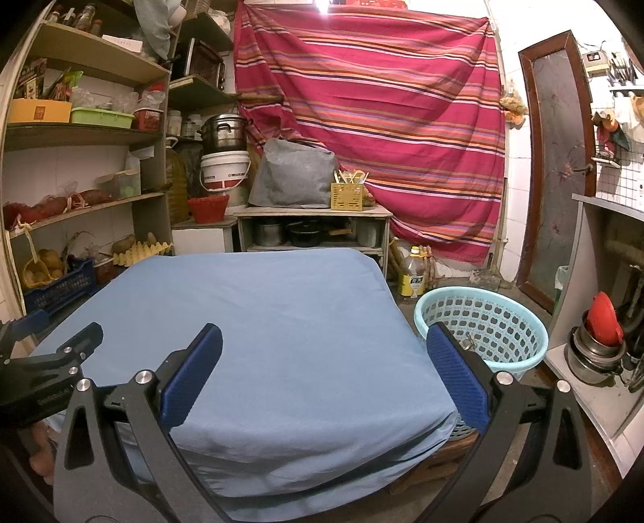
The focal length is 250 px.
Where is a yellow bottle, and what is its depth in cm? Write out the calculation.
Position in the image: (412, 282)
Opposite edges: (410, 298), (417, 246)
Apparent size = sqrt((417 - 410)^2 + (298 - 246)^2) = 52 px
Physical size: about 30.6 cm
Distance from the camera = focal length * physical size / apparent size = 250 * 30.6 / 52 = 147.1 cm
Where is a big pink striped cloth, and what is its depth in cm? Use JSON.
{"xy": [399, 91], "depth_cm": 122.0}
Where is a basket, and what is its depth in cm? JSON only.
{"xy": [209, 209], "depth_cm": 111.3}
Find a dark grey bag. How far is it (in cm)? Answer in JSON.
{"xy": [294, 173], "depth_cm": 118.9}
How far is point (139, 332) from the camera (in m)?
0.34
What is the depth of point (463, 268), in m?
1.65
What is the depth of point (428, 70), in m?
1.15
